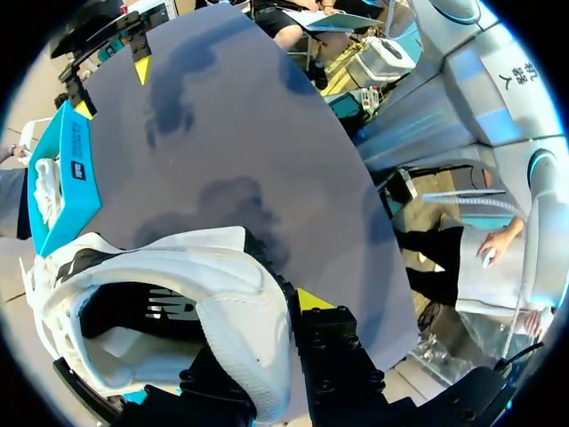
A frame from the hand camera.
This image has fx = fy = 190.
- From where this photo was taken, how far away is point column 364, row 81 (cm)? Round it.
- It's about 117 cm away.
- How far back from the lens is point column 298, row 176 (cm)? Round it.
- 40 cm, roughly.
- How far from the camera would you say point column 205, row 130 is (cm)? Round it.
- Close to 37 cm.
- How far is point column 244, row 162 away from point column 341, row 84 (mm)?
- My estimate is 1471 mm.
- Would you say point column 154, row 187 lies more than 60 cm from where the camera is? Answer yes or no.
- No.
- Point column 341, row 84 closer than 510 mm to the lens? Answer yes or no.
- No.
